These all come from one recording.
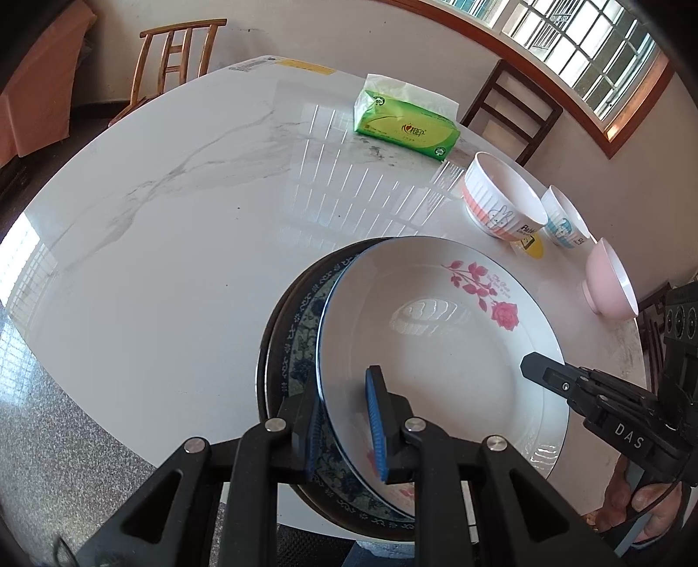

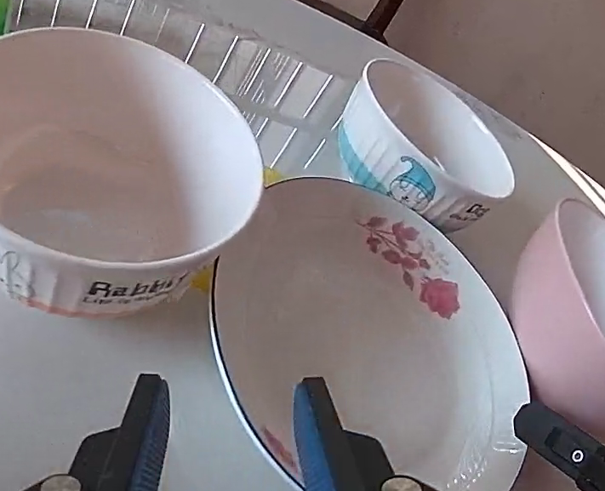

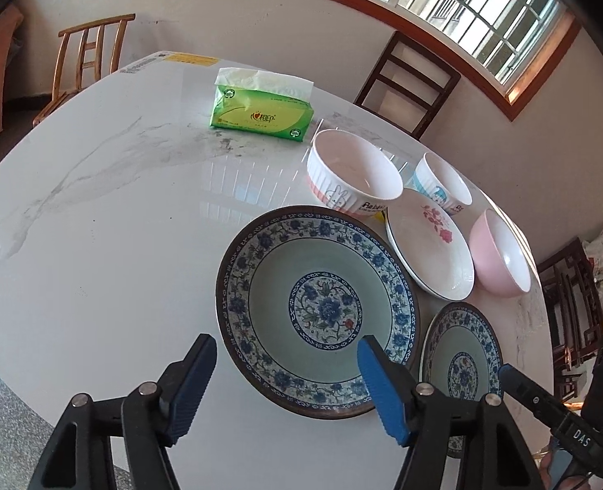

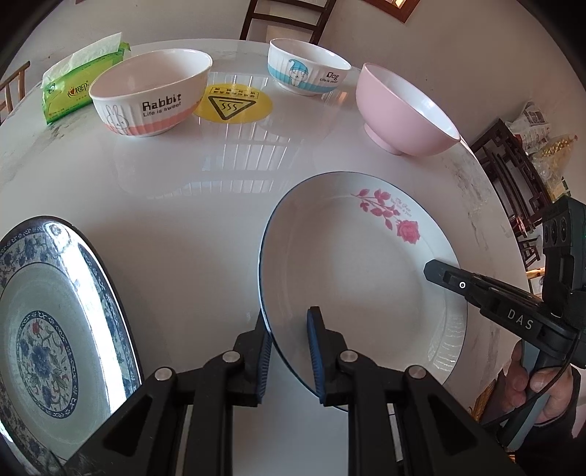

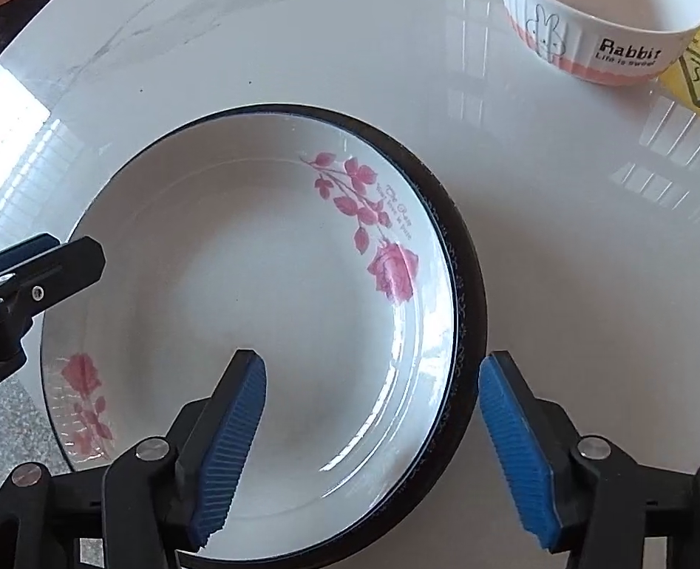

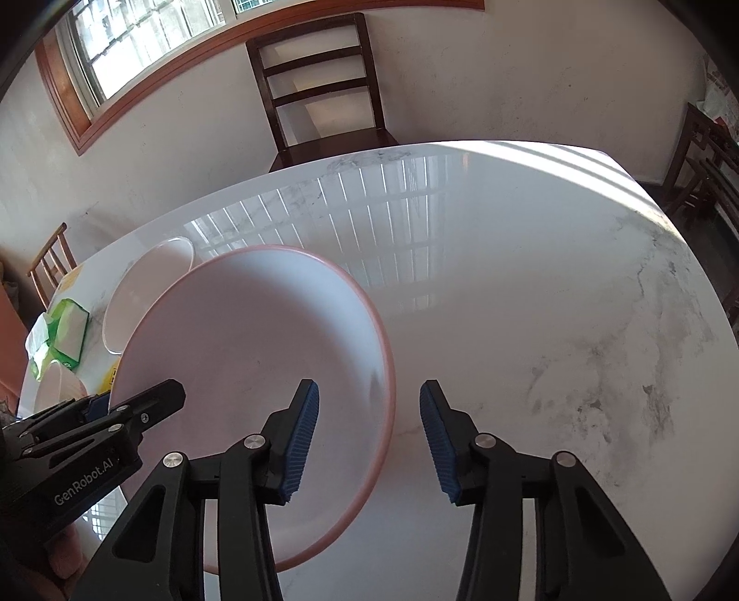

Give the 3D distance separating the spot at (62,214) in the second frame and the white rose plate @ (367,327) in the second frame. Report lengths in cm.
15.1 cm
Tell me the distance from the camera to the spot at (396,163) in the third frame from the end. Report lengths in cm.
24.9 cm
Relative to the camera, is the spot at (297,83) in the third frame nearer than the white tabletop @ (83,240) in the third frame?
No
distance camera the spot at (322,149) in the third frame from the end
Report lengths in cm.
21.1 cm
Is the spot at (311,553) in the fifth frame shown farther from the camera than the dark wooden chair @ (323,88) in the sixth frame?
No
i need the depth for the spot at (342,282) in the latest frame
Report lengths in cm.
11.7 cm
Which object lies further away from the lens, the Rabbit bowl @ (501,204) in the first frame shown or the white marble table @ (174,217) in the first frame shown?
The Rabbit bowl
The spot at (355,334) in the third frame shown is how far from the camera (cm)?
21.9 cm
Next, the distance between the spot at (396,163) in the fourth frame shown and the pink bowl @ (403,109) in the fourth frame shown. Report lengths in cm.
9.2 cm
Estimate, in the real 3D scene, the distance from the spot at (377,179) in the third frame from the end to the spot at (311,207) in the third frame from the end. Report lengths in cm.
6.6 cm
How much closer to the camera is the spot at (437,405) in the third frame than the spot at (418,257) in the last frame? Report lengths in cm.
16.3 cm
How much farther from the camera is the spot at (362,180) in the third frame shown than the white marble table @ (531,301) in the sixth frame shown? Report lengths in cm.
14.3 cm
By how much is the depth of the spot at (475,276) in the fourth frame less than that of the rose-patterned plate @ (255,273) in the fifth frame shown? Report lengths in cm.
6.2 cm
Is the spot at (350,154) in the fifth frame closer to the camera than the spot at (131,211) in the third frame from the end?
No
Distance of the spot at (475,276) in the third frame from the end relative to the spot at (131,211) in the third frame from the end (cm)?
26.2 cm
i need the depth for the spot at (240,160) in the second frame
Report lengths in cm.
18.8 cm
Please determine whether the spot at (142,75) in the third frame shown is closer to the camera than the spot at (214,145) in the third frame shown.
No
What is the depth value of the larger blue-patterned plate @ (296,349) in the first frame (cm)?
13.7 cm
